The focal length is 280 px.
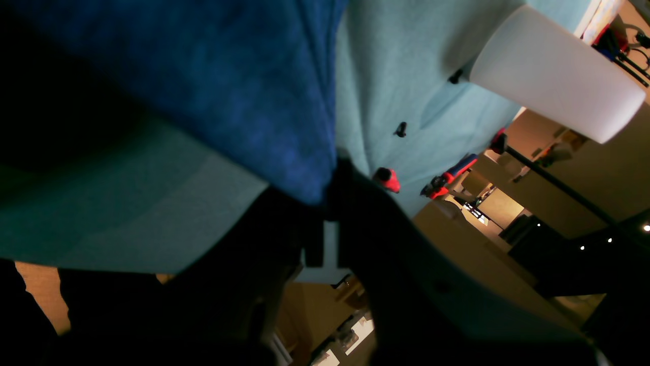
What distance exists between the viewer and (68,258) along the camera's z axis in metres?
0.119

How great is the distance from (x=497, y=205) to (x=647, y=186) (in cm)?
149.9

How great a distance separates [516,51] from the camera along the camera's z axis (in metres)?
0.261

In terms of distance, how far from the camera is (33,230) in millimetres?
100

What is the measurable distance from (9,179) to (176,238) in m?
0.081

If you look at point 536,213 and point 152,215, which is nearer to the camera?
point 152,215

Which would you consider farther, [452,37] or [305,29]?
[452,37]

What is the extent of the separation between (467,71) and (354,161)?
16.2cm

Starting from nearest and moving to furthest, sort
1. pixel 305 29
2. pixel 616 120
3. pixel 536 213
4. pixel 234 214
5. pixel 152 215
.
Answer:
1. pixel 305 29
2. pixel 152 215
3. pixel 234 214
4. pixel 616 120
5. pixel 536 213

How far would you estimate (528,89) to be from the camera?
10.46 inches

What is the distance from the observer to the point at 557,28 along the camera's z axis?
0.257m

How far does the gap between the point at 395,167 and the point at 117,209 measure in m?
0.292

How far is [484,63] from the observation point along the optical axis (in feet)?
0.925

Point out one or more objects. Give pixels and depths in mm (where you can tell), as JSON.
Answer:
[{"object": "white cup", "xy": [553, 71], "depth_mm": 250}, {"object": "blue fabric", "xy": [228, 76]}]

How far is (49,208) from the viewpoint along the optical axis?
9.9 cm

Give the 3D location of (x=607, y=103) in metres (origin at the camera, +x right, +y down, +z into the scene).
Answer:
(0.238, -0.068, 0.231)

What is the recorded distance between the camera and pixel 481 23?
233 millimetres

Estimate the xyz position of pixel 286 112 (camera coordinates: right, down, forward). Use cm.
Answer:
(-1.1, -2.0, 7.7)
